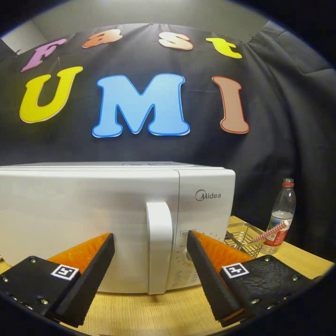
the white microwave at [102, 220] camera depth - 12.2 cm
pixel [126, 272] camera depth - 12.8 cm
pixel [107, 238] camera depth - 11.6 cm
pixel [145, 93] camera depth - 48.2 cm
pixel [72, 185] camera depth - 11.4 cm
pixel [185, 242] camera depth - 14.2 cm
